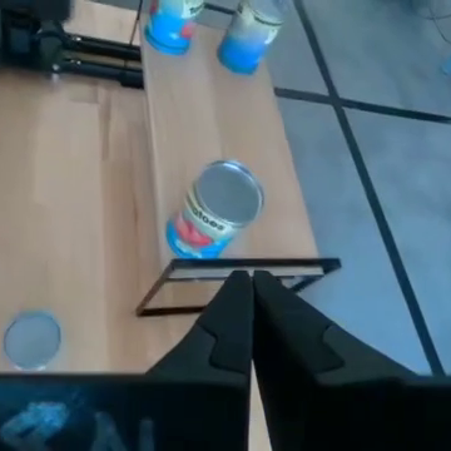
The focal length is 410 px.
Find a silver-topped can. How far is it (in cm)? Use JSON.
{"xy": [222, 207], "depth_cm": 36.6}
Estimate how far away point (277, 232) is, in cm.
49.3
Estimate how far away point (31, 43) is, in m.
0.634
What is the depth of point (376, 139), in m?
2.263
